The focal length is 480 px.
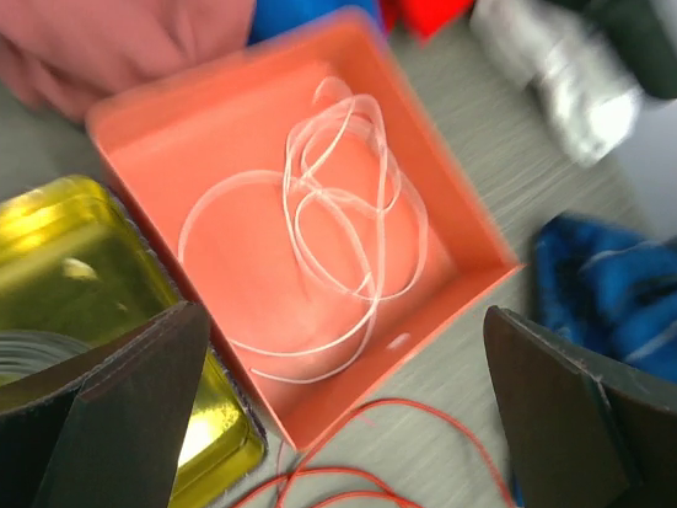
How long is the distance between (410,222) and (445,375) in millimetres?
120

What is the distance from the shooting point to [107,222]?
28.4cm

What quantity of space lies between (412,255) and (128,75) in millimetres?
222

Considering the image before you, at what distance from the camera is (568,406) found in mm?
92

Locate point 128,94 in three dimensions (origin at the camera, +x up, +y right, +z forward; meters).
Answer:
(0.087, -0.114, 0.266)

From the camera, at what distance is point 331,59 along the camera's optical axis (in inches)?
13.96

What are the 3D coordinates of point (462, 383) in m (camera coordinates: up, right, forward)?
(-0.099, 0.096, 0.367)

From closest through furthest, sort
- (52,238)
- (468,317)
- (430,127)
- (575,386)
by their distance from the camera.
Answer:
(575,386) < (52,238) < (468,317) < (430,127)

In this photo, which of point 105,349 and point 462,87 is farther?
point 462,87

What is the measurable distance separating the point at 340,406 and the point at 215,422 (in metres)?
0.077

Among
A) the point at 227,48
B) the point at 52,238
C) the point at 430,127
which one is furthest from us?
the point at 430,127

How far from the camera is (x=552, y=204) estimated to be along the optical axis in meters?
0.443

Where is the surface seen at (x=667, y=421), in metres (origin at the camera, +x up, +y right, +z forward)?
(-0.023, 0.044, 0.063)

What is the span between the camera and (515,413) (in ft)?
0.395

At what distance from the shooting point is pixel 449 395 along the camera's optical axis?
36.1 centimetres

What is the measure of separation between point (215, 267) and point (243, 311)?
0.034 metres

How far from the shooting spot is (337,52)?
1.139 feet

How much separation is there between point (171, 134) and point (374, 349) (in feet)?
0.643

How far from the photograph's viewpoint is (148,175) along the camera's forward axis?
0.307m

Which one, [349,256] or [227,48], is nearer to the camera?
[227,48]

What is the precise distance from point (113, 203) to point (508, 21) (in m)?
0.330

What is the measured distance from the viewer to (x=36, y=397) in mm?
77
